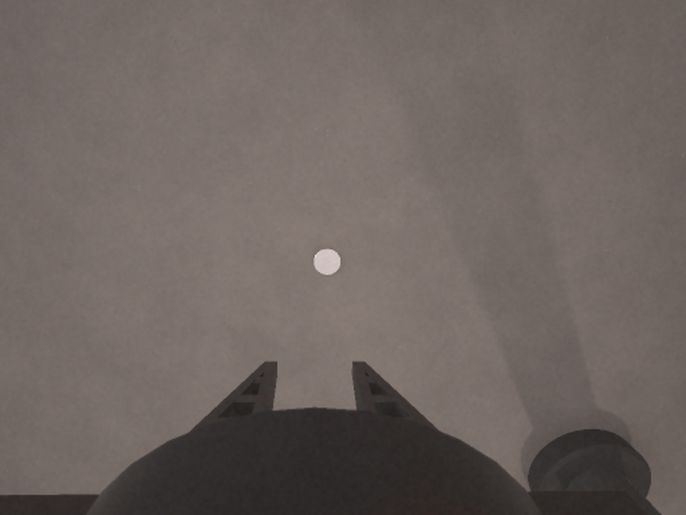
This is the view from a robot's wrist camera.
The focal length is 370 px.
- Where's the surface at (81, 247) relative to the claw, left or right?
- Left
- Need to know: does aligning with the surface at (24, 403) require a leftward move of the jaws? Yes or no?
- Yes
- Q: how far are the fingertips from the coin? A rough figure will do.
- About 15cm
